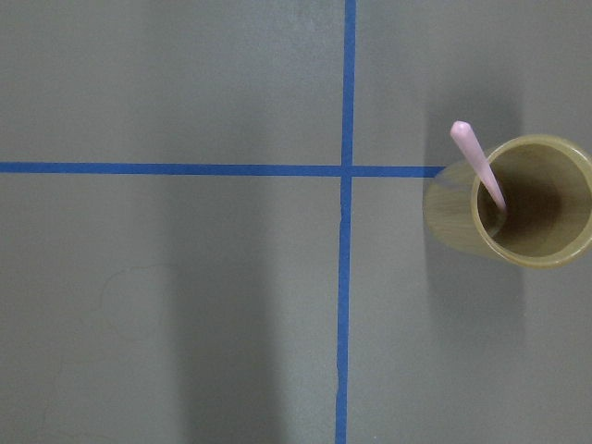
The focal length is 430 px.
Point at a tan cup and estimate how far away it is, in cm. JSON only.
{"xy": [543, 171], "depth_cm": 29.9}
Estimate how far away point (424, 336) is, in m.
0.39
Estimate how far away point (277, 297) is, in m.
0.39
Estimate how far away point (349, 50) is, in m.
0.39
